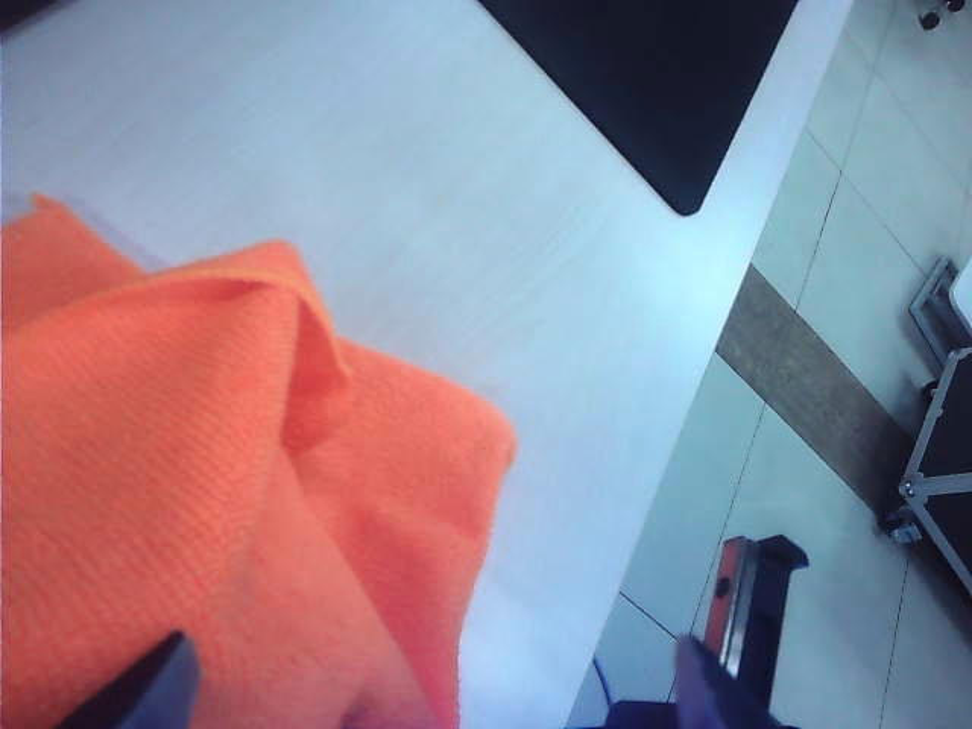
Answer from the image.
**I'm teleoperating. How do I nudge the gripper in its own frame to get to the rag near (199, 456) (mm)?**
46 mm left, 4 mm up and 37 mm forward

